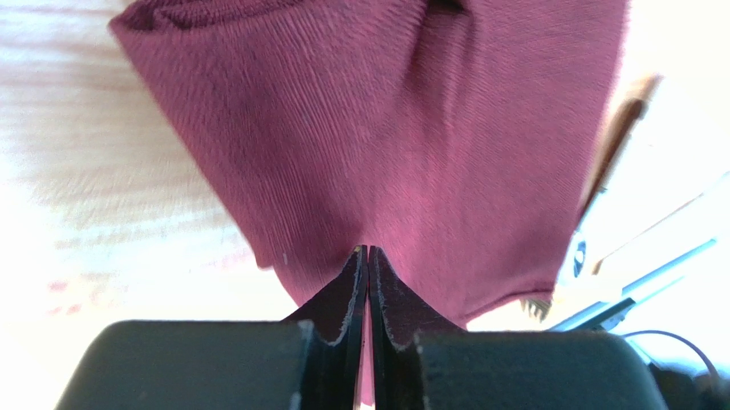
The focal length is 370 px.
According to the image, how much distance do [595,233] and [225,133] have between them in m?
0.306

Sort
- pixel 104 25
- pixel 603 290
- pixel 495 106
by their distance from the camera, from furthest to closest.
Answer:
1. pixel 603 290
2. pixel 495 106
3. pixel 104 25

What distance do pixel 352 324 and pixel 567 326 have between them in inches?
18.48

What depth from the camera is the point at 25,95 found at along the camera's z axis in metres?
0.083

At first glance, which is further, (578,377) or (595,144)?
(595,144)

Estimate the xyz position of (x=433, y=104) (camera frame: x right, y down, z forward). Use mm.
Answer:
(24, -40, 141)

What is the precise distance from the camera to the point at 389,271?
114 mm

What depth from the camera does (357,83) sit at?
0.121m

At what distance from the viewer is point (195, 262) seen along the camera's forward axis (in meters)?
0.134

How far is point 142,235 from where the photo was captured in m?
0.118

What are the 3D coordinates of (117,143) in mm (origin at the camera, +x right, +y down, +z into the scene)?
(-67, -17, 98)

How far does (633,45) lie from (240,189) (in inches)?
7.58

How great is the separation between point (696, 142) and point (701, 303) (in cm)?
55.2

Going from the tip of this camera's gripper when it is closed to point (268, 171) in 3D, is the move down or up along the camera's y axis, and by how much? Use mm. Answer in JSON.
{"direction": "up", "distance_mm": 31}

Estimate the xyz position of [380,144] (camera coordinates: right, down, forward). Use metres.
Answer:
(0.004, -0.024, 0.140)

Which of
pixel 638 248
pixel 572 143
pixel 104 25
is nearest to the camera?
pixel 104 25

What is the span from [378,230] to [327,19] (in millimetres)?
90

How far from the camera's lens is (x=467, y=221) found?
197 millimetres

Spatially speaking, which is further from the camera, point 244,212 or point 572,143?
point 572,143

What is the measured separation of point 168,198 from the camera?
0.114m

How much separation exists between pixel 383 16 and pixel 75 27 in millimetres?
78

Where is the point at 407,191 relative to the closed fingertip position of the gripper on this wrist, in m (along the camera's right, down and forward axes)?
(0.017, -0.026, 0.014)

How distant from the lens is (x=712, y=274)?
2.103ft

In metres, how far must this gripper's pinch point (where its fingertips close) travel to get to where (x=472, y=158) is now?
0.067

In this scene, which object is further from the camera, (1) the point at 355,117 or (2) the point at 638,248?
(2) the point at 638,248

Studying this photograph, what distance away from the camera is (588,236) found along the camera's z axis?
0.299m

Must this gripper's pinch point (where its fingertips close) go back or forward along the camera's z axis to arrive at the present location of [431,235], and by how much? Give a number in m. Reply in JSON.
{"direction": "forward", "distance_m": 0.041}
